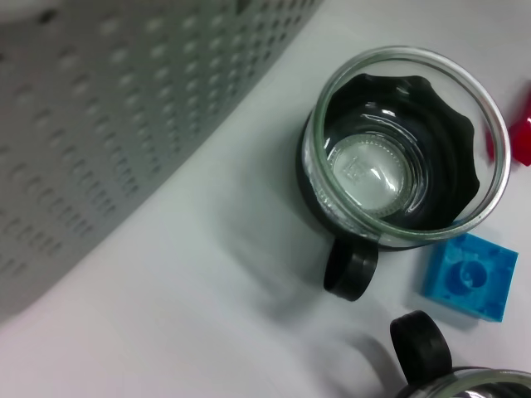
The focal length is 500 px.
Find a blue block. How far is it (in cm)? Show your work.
Pixel: (469, 275)
Edge pixels: (459, 309), (484, 241)
Apparent size = sqrt((484 - 459)**2 + (309 - 241)**2) = 72 px
Real size ~ 3.2 cm
Distance = focal length * real size / apparent size = 500 * 3.2 / 72 = 22.2 cm
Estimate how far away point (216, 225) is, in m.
0.22
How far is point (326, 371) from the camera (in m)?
0.21
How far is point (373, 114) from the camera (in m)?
0.22
